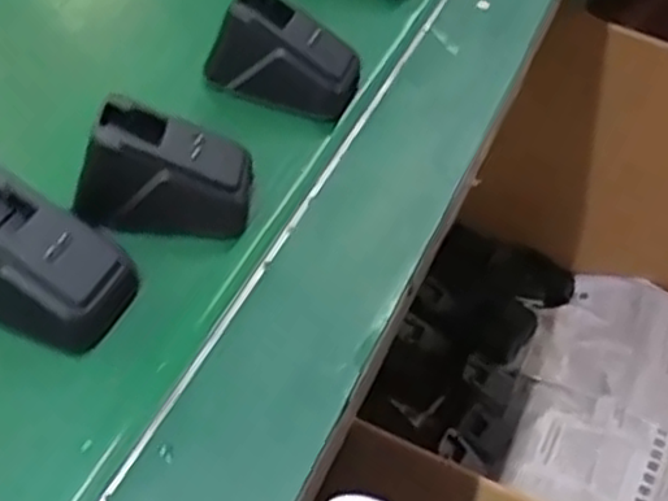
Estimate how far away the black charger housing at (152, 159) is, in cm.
33.9
